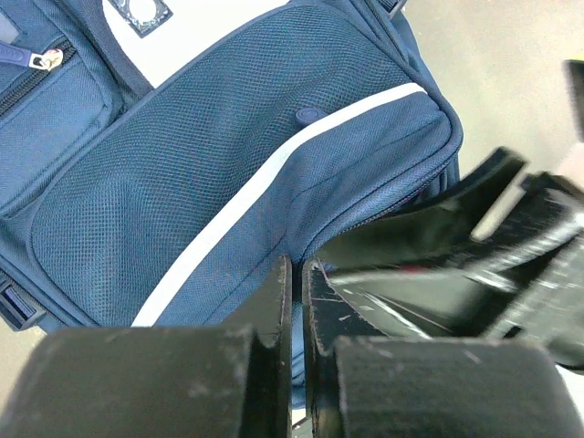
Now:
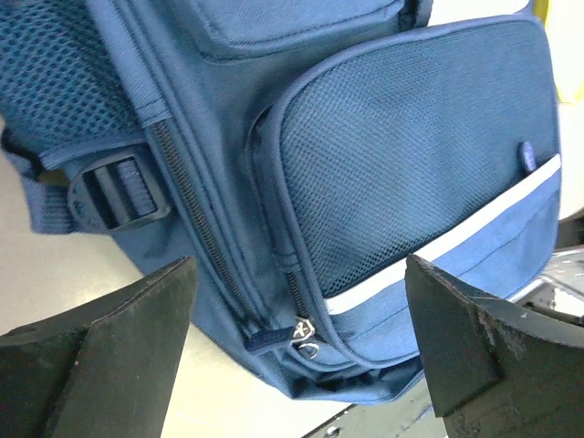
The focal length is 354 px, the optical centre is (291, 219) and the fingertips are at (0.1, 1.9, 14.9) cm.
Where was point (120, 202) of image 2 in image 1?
[17, 311]
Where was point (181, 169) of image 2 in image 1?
[24, 286]
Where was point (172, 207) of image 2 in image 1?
[44, 307]
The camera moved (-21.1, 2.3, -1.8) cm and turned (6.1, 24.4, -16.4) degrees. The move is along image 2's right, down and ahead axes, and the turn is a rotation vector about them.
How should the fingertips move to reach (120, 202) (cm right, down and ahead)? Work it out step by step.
Match in image 1: (17, 311)
Lens distortion: small
Corrected for the turn = (17, 311) rotated by (-6.1, -24.4, 16.4) degrees = (-442, 258)
Disparity in x = -442 - 120 = -562 px
Pixels from centre = -442 - 291 = -733 px
Depth = (focal length * move right - pixels from centre * move ahead) / disparity = (354 * (-21.1) - (-733) * (-1.8)) / (-562) = (-7469.4 - 1319.4) / (-562) = -8788.8 / (-562) = 15.6 cm
Right of the camera = (x - centre x) * depth / focal length = (120 - 291) * 15.6 / 354 = -7.5 cm
Down from the camera = (y - centre y) * depth / focal length = (202 - 219) * 15.6 / 354 = -0.7 cm
From the fingertips = (right, down, depth) - fingertips = (-7.5, -0.7, 15.6) - (0.1, 1.9, 14.9) = (-7.6, -2.6, 0.7) cm
Between the fingers? no
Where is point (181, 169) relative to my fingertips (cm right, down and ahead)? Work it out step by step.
Match in image 1: (24, 286)
Lens distortion: small
Corrected for the turn = (24, 286) rotated by (-6.1, -24.4, 16.4) degrees = (-397, 219)
Disparity in x = -397 - 181 = -578 px
Pixels from centre = -397 - 291 = -688 px
Depth = (focal length * move right - pixels from centre * move ahead) / disparity = (354 * (-21.1) - (-688) * (-1.8)) / (-578) = (-7469.4 - 1238.4) / (-578) = -8707.8 / (-578) = 15.1 cm
Right of the camera = (x - centre x) * depth / focal length = (181 - 291) * 15.1 / 354 = -4.7 cm
Down from the camera = (y - centre y) * depth / focal length = (169 - 219) * 15.1 / 354 = -2.1 cm
From the fingertips = (right, down, depth) - fingertips = (-4.7, -2.1, 15.1) - (0.1, 1.9, 14.9) = (-4.8, -4.0, 0.2) cm
Between the fingers? no
